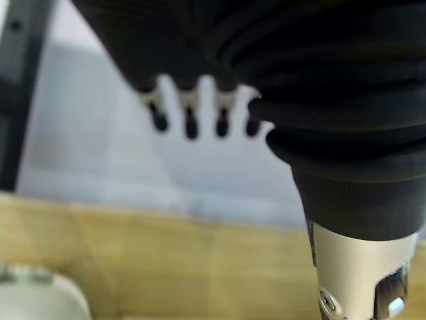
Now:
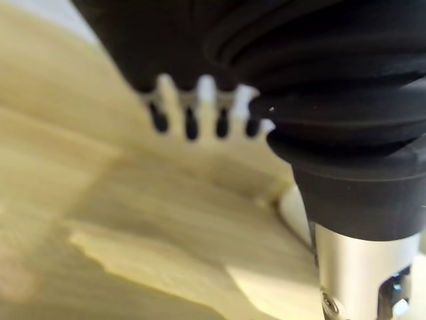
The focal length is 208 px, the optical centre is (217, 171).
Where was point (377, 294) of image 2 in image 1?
moved
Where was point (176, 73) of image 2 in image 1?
on the gripper
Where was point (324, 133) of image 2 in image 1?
on the gripper
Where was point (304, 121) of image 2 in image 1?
on the gripper
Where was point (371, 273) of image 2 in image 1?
moved
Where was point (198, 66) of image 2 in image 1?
on the gripper
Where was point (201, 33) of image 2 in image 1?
on the gripper
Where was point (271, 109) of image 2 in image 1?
on the gripper
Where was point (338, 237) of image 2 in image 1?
on the gripper
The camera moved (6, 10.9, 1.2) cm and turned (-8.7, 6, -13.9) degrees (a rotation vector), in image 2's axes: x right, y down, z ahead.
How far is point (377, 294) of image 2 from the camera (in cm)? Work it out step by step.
In image 1: it moved, so can't triangulate
Depth ≈ 8.2 cm
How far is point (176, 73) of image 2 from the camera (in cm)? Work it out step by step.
In image 1: it moves with the camera, so can't triangulate
Depth ≈ 9.0 cm
